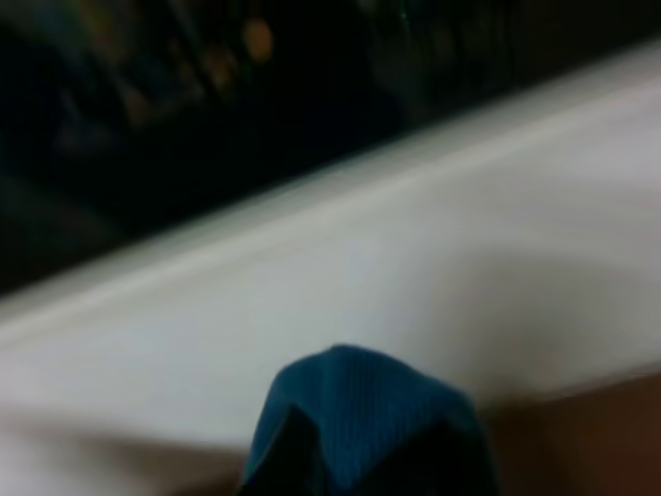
How far away from the viewer does the point at (x=572, y=391) sit?
21.3 inches

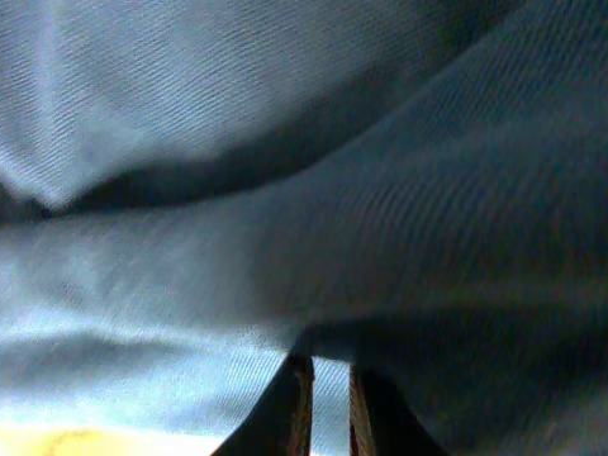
How far away from the viewer does the point at (x=376, y=316) sit?
3.3 inches

